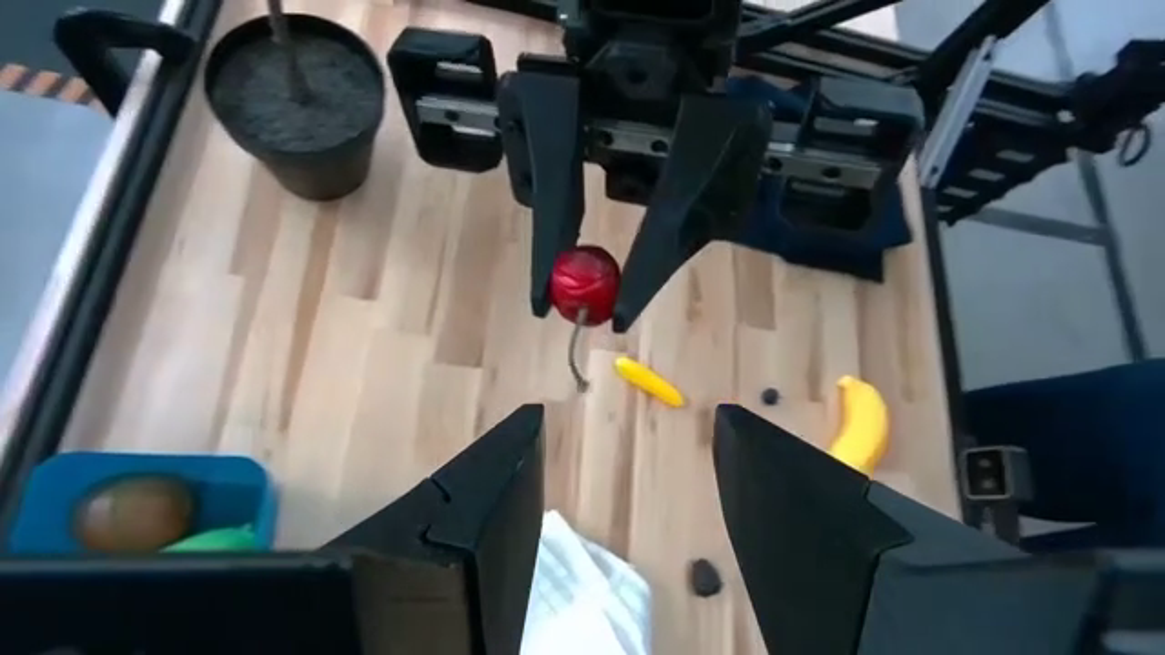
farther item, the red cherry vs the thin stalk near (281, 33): the thin stalk
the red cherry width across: 0.7 inches
